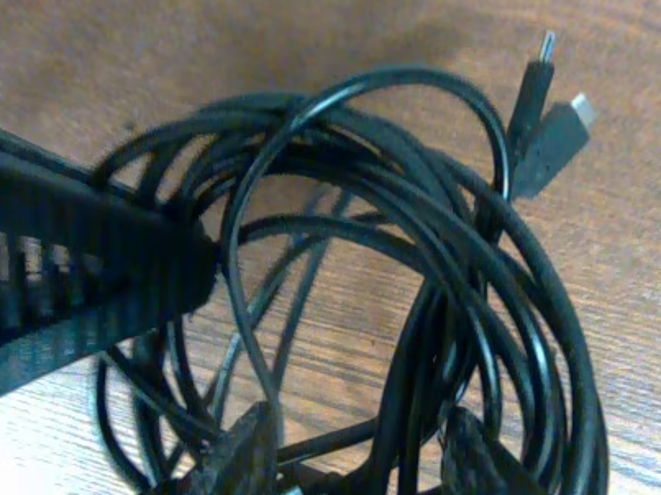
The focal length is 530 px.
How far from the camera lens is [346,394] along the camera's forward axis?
183mm

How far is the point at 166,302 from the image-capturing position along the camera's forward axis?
4.17 inches

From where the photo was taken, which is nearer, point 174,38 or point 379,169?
point 379,169

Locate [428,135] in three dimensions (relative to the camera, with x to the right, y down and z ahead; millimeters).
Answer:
(35, -40, 187)

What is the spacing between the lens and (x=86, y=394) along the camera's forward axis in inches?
7.74

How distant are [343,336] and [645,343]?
0.101 m

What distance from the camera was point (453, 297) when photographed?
104 millimetres

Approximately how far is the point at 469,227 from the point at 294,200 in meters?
0.100

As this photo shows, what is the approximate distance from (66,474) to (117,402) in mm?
31

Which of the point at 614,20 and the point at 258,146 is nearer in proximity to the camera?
the point at 258,146

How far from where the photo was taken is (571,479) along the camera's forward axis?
96 mm

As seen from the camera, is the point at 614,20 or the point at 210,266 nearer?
the point at 210,266

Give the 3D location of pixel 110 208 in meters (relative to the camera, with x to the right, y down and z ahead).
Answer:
(-0.038, -0.007, 0.095)

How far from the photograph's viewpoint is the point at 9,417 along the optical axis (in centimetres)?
20.0

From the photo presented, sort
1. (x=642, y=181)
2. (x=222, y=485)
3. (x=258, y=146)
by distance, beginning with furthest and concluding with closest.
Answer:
(x=642, y=181)
(x=258, y=146)
(x=222, y=485)

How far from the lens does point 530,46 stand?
18.5 centimetres

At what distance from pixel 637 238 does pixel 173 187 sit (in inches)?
6.47

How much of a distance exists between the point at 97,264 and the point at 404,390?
64 millimetres

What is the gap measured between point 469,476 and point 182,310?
0.064 meters

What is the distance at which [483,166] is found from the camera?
183 millimetres

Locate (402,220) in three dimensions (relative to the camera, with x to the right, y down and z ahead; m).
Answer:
(0.014, -0.005, 0.102)

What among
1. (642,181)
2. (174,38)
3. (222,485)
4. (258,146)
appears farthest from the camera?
(174,38)

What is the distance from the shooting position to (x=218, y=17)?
0.203 m
